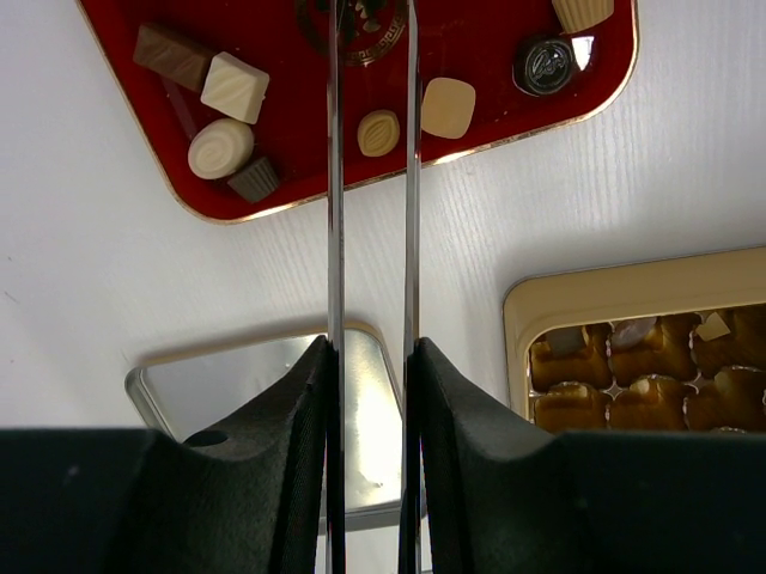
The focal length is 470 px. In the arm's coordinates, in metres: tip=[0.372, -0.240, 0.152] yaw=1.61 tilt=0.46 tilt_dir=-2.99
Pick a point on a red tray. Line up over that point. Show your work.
Red tray: at (133, 120)
Where the gripper would land: (387, 226)
Error right in the picture ≈ -0.139 m
Error up in the picture ≈ 0.058 m
Picture right, in the arm's axes = (cos(yaw), sin(yaw)) = (cos(1.61), sin(1.61)) = (-0.039, 0.999)
Picture up, in the arm's axes = (-sin(yaw), cos(yaw)) = (-0.999, -0.039)
Move = error right · picture right + error up · picture up = -0.139 · (-0.039, 0.999) + 0.058 · (-0.999, -0.039) = (-0.053, -0.141) m
Target = tip + move = (0.372, -0.240) + (-0.053, -0.141) = (0.319, -0.381) m
Distance to move = √((-0.053)² + (-0.141)²) = 0.151 m
Lined up before moving (within 0.02 m)? 0.151 ≥ 0.02, so no
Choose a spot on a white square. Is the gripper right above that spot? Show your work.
White square: at (235, 85)
Where the gripper would land: (387, 226)
Error right in the picture ≈ -0.074 m
Error up in the picture ≈ 0.076 m
Picture right, in the arm's axes = (cos(yaw), sin(yaw)) = (cos(1.61), sin(1.61)) = (-0.039, 0.999)
Picture up, in the arm's axes = (-sin(yaw), cos(yaw)) = (-0.999, -0.039)
Move = error right · picture right + error up · picture up = -0.074 · (-0.039, 0.999) + 0.076 · (-0.999, -0.039) = (-0.073, -0.077) m
Target = tip + move = (0.372, -0.240) + (-0.073, -0.077) = (0.299, -0.317) m
Distance to move = √((-0.073)² + (-0.077)²) = 0.106 m
Lined up (within 0.02 m)? 0.106 ≥ 0.02, so no
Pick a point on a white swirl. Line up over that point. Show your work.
White swirl: at (219, 147)
Where the gripper would land: (387, 226)
Error right in the picture ≈ -0.087 m
Error up in the picture ≈ 0.045 m
Picture right, in the arm's axes = (cos(yaw), sin(yaw)) = (cos(1.61), sin(1.61)) = (-0.039, 0.999)
Picture up, in the arm's axes = (-sin(yaw), cos(yaw)) = (-0.999, -0.039)
Move = error right · picture right + error up · picture up = -0.087 · (-0.039, 0.999) + 0.045 · (-0.999, -0.039) = (-0.042, -0.089) m
Target = tip + move = (0.372, -0.240) + (-0.042, -0.089) = (0.330, -0.329) m
Distance to move = √((-0.042)² + (-0.089)²) = 0.098 m
Lined up before moving (within 0.02 m)? 0.098 ≥ 0.02, so no
